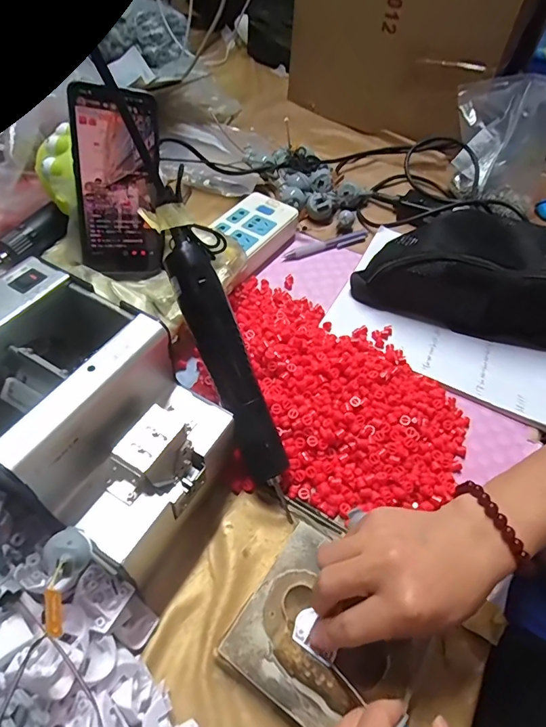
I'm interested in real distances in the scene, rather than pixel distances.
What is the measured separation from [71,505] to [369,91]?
1008 mm

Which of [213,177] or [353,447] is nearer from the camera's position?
[353,447]

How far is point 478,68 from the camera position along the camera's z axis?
83.3 centimetres

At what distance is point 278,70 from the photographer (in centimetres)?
118.9

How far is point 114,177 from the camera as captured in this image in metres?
0.433

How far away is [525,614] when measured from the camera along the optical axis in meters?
0.708

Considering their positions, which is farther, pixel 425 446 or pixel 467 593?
pixel 425 446

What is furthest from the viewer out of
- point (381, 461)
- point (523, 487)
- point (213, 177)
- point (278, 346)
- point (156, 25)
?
point (156, 25)

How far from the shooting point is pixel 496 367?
481 mm

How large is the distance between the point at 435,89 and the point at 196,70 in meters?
0.510

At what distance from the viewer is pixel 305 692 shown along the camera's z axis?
0.273 metres

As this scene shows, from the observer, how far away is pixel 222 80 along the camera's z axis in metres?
1.106

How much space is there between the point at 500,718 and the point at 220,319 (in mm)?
475

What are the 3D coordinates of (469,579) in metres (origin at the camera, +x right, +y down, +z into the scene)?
(0.112, 0.124, 0.250)

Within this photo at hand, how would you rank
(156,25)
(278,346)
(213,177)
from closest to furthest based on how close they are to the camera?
(278,346)
(213,177)
(156,25)

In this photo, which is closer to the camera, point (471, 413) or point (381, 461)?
point (381, 461)

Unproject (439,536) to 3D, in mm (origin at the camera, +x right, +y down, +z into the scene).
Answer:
(100, 105, 263)

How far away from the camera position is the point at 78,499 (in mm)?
282

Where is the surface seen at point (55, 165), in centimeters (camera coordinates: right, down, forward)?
(-21.7, -19.8, 43.5)

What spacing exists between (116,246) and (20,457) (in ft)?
0.926

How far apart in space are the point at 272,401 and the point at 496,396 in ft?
0.797

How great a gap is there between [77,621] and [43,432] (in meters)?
0.116

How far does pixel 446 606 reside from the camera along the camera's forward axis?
0.780 feet
